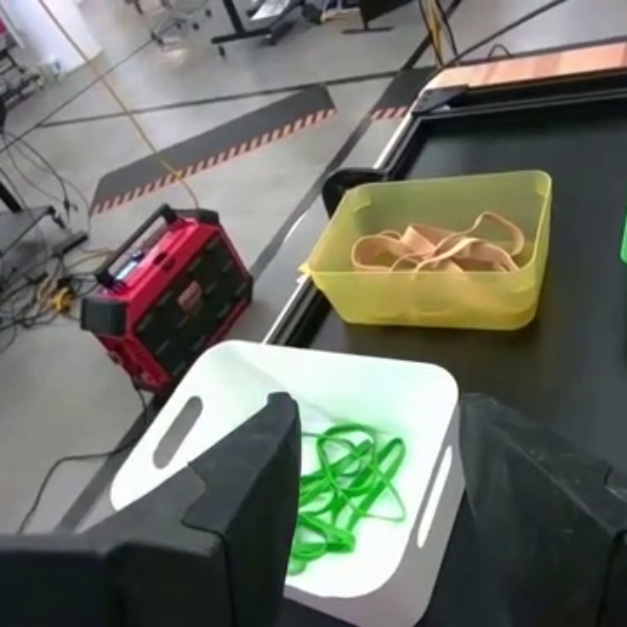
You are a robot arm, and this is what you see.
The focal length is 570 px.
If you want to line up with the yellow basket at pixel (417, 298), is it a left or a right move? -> I'd say right.
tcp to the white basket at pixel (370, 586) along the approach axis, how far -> That'd be 0.102 meters.
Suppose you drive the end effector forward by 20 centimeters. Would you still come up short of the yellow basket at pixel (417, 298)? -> yes
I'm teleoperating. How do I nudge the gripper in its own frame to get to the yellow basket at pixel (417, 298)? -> You'd move 0.057 meters right, 0.083 meters down and 0.331 meters forward.
